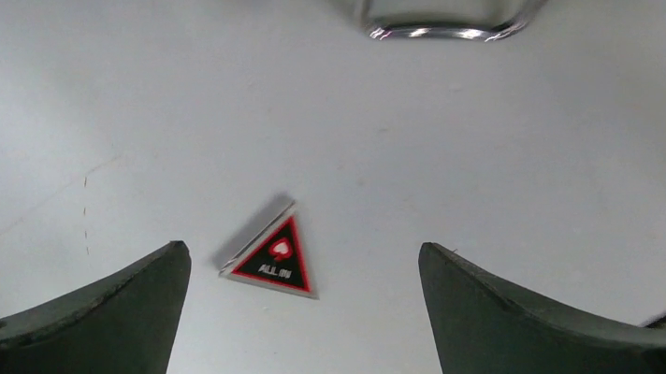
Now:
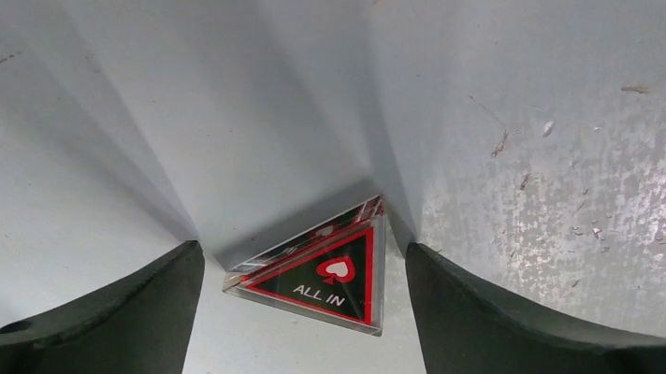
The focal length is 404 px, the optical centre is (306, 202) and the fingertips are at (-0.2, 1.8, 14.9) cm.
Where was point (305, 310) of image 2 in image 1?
[270, 285]
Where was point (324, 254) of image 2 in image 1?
[271, 239]
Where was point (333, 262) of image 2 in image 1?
[277, 243]
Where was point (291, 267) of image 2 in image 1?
[255, 252]
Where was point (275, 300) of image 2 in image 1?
[251, 280]
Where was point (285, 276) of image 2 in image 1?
[252, 259]
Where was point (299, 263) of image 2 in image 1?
[258, 248]
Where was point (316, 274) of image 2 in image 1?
[269, 254]
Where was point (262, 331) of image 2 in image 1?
[247, 321]
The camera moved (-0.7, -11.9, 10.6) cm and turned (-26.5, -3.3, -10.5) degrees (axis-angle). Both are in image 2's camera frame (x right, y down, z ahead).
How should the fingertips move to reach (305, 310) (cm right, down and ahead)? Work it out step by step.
Match in image 1: (270, 285)
Lens distortion: small
Corrected for the turn = (270, 285) rotated by (26.5, 3.3, 10.5) degrees = (296, 90)
Shift in y = 90 − 310 = -220 px
Pixels from centre = 90 − 202 = -112 px
Depth = (focal length × move down − pixels from centre × move ahead) / shift = (404 × (-11.9) − (-112) × 10.6) / (-220) = (-4807.6 − (-1187.2)) / (-220) = -3620.4 / (-220) = 16.5 cm
Right of the camera = (x − centre x) × depth / focal length = (305 − 306) × 16.5 / 404 = 0.0 cm
Down from the camera = (y − centre y) × depth / focal length = (310 − 202) × 16.5 / 404 = 4.4 cm
Offset = (right, down, depth) − fingertips = (0.0, 4.4, 16.5) − (-0.2, 1.8, 14.9) = (0.2, 2.6, 1.6) cm
Between the fingers? no
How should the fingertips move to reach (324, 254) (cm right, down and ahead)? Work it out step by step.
Match in image 1: (271, 239)
Lens distortion: small
Corrected for the turn = (271, 239) rotated by (26.5, 3.3, 10.5) degrees = (305, 41)
Shift in y = 41 − 254 = -213 px
Pixels from centre = 41 − 202 = -161 px
Depth = (focal length × move down − pixels from centre × move ahead) / shift = (404 × (-11.9) − (-161) × 10.6) / (-213) = (-4807.6 − (-1706.6)) / (-213) = -3101 / (-213) = 14.6 cm
Right of the camera = (x − centre x) × depth / focal length = (324 − 306) × 14.6 / 404 = 0.7 cm
Down from the camera = (y − centre y) × depth / focal length = (254 − 202) × 14.6 / 404 = 1.9 cm
Offset = (right, down, depth) − fingertips = (0.7, 1.9, 14.6) − (-0.2, 1.8, 14.9) = (0.9, 0.1, -0.3) cm
Between the fingers? yes
